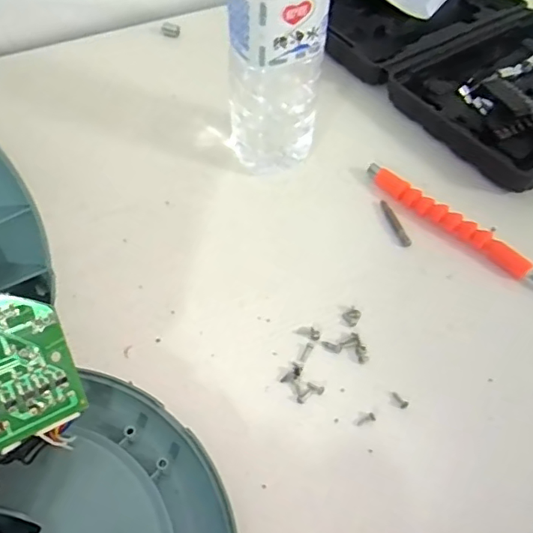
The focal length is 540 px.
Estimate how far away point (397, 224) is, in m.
0.429
